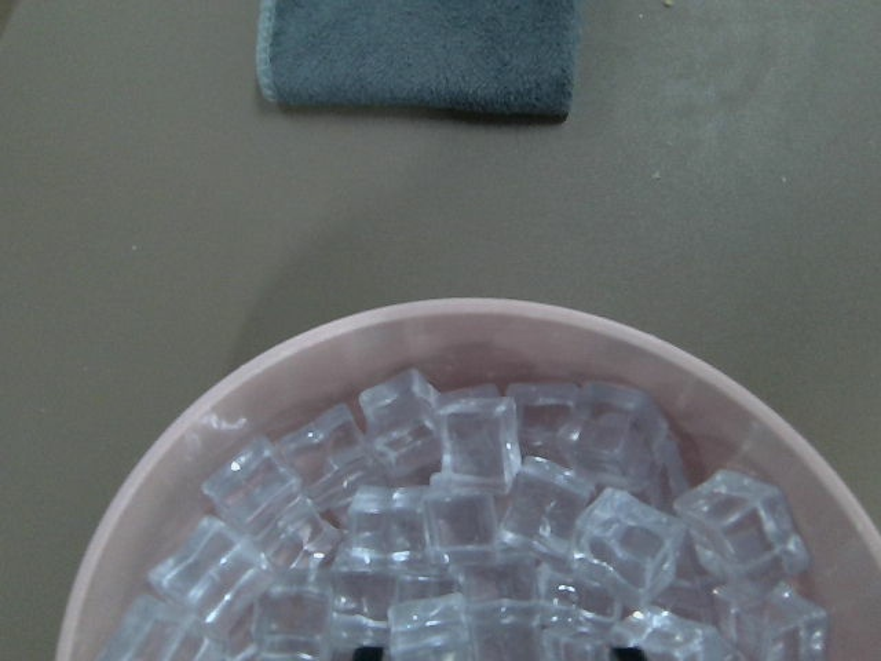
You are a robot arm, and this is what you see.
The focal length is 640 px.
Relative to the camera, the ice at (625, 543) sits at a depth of 17.9 centimeters.
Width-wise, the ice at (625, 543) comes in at 3.0 centimeters.
